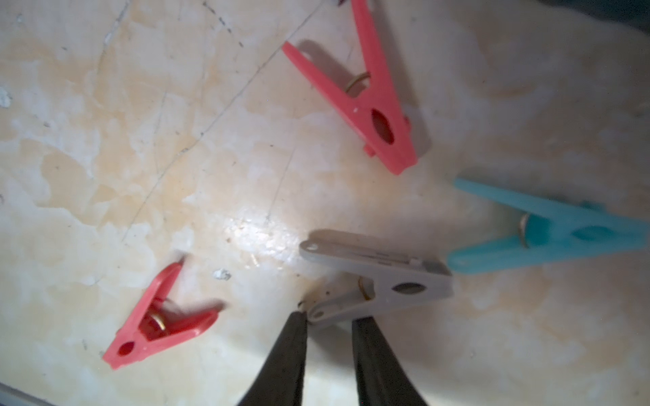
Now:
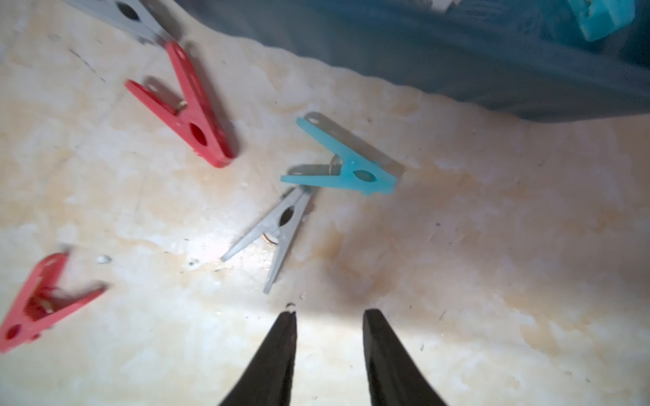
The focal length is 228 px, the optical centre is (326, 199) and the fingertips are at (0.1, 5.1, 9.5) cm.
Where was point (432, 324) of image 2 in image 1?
out of view
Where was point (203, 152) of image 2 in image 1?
[383, 151]
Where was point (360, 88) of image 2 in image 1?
[633, 59]
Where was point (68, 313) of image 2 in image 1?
[183, 337]
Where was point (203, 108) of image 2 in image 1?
[393, 87]
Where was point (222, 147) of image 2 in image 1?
[411, 145]
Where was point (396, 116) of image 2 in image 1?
out of view
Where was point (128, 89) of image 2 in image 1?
[287, 56]
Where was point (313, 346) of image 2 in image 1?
out of view
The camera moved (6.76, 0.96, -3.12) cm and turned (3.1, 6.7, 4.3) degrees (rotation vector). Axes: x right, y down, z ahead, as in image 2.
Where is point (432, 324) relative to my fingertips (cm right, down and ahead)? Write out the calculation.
Same point in image 1: out of view, so can't triangulate
Estimated depth ~ 13.1 cm
Right of the camera ~ 6.1 cm
Down from the camera ~ 6.7 cm
Offset = (right, down, depth) - fingertips = (6.1, 6.7, 13.1) - (0.1, 5.1, 9.5) = (6.0, 1.6, 3.6) cm
Between the fingers? no
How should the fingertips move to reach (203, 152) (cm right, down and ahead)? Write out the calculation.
Same point in image 1: (383, 151)
Lens distortion: small
Corrected for the turn = (383, 151) rotated by (-3.1, -6.7, -4.3) degrees = (352, 162)
Shift in x = 352 - 203 = 149 px
Pixels from centre = 352 - 326 = 26 px
Depth = (focal length * move right - pixels from centre * move ahead) / shift = (228 * 6.76 - 26 * (-3.12)) / 149 = (1541.28 - (-81.12)) / 149 = 1622.4 / 149 = 10.9 cm
Right of the camera = (x - centre x) * depth / focal length = (203 - 326) * 10.9 / 228 = -5.9 cm
Down from the camera = (y - centre y) * depth / focal length = (152 - 199) * 10.9 / 228 = -2.2 cm
Offset = (right, down, depth) - fingertips = (-5.9, -2.2, 10.9) - (0.1, 5.1, 9.5) = (-6.0, -7.3, 1.4) cm
Between the fingers? no
